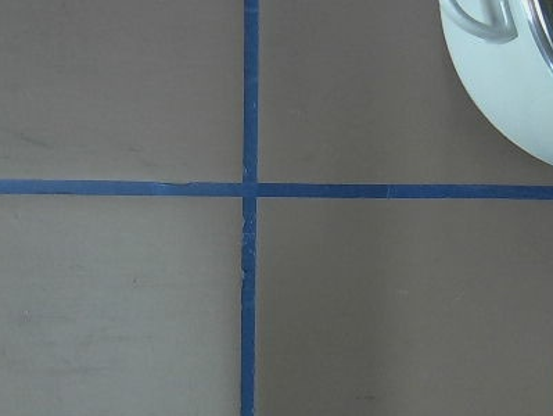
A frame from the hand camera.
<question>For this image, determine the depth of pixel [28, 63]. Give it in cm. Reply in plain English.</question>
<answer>It's about 43 centimeters away.</answer>
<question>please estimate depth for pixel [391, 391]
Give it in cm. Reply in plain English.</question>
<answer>About 46 centimeters from the camera.</answer>
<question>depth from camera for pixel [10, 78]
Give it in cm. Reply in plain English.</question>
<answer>That's 43 centimeters.</answer>
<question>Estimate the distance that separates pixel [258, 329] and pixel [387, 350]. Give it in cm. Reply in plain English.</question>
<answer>That's roughly 10 centimeters.</answer>
